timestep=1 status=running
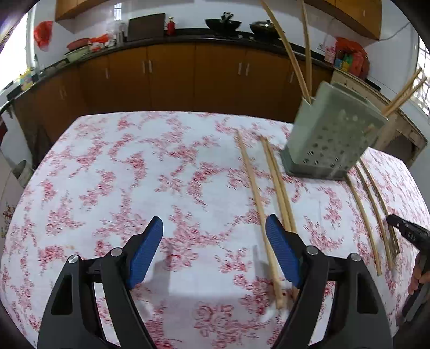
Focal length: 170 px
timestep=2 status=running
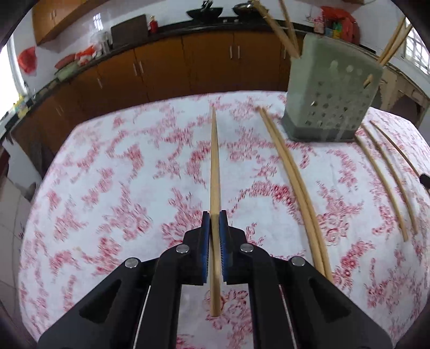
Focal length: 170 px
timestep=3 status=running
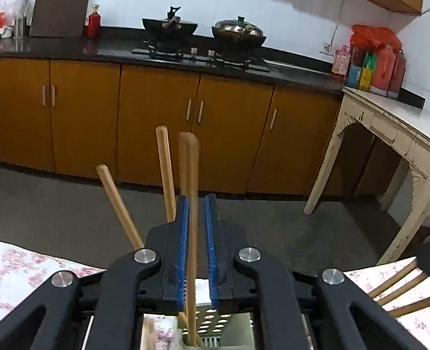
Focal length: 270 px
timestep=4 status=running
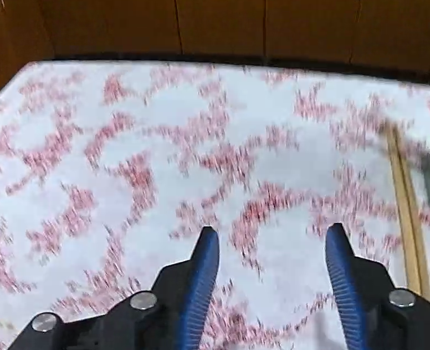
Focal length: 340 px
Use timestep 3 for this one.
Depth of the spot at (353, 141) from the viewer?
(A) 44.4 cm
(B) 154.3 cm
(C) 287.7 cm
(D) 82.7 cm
B
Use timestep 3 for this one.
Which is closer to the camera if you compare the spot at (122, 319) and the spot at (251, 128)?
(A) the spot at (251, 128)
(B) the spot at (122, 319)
B
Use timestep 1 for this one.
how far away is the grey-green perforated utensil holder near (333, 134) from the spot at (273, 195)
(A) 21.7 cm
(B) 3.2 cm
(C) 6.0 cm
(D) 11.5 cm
D
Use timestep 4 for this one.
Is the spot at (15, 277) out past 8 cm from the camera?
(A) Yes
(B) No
A
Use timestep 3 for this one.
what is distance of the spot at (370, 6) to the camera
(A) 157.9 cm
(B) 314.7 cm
A
